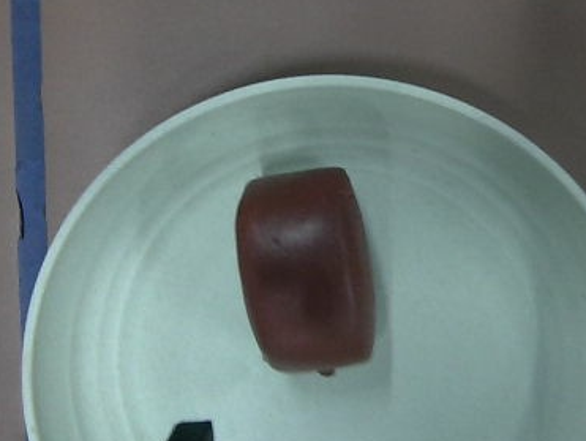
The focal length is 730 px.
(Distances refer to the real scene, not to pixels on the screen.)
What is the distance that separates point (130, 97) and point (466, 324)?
0.137 meters

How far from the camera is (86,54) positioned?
250mm

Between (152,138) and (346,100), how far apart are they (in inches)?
2.34

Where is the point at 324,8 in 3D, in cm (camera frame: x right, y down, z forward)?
(1.0, -6.9, 23.6)

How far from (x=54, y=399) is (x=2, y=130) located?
91mm

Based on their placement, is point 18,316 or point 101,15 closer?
point 101,15

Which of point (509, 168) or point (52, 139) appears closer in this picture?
point (509, 168)

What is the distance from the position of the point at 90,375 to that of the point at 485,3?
18.0 centimetres

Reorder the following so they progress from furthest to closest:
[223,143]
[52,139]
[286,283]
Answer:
[52,139] > [223,143] > [286,283]

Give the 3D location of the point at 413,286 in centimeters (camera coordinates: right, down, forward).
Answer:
(4.1, 2.2, 24.6)

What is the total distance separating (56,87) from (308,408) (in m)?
0.139

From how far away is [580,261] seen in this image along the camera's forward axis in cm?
22.6

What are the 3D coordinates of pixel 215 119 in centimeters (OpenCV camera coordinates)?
(-2.3, -3.1, 22.5)

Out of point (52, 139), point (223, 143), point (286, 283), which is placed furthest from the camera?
point (52, 139)

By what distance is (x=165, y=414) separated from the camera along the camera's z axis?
26.5 centimetres

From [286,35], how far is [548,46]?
0.086m

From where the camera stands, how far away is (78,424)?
257 mm

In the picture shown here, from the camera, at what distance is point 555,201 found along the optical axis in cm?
21.9

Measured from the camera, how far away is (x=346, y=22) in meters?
0.236

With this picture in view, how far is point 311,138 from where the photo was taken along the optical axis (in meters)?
0.237

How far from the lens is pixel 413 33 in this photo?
0.234 m

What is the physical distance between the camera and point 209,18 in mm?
242

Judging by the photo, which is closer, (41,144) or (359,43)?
(359,43)
